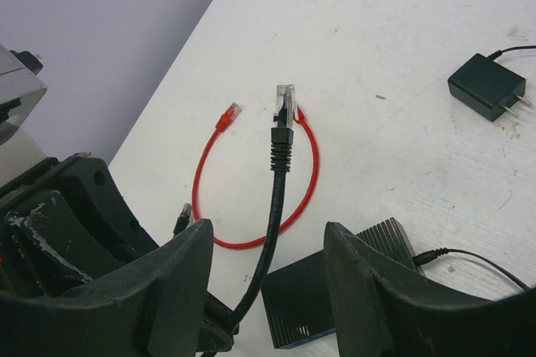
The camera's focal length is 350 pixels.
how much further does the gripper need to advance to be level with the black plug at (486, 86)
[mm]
To be level with the black plug at (486, 86), the gripper must still advance 167 mm.
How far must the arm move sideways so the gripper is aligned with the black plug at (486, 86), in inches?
Centering the tool tip on the black plug at (486, 86) calls for a sideways translation of 7.1 in to the right.
